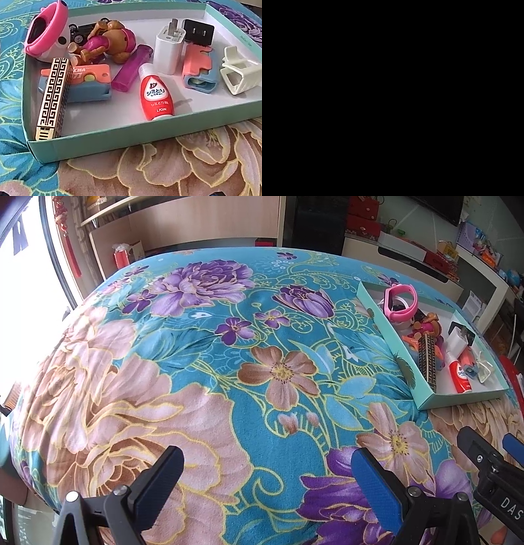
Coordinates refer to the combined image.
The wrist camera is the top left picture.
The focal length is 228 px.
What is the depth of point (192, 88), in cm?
22.9
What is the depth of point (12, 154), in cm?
18.4
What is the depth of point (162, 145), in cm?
19.0
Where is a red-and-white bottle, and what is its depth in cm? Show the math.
Pixel: (156, 93)
Opposite edges: (140, 94), (167, 88)
Apparent size = √((167 - 140)² + (94 - 88)²) = 28 px
Physical size ≈ 2.6 cm
Distance from the camera = focal length × physical size / apparent size = 228 × 2.6 / 28 = 21.2 cm
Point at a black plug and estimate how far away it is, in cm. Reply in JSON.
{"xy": [198, 32], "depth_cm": 24.0}
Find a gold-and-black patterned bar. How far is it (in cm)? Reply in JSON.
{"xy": [53, 100], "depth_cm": 17.9}
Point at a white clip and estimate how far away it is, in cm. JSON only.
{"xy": [242, 76], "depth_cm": 20.1}
